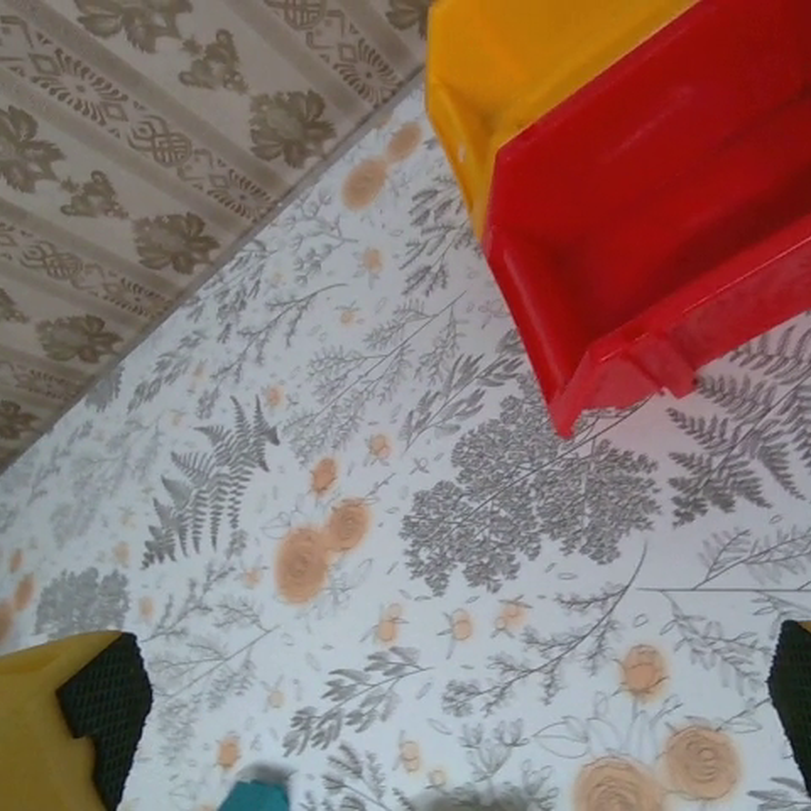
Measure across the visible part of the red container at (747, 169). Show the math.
Physical size: about 12.8 cm
Edge pixels: (652, 39), (793, 314)
Apparent size = sqrt((793 - 652)^2 + (314 - 39)^2) = 309 px
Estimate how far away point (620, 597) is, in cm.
29.5
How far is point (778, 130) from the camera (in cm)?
31.1
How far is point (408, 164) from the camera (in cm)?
45.1
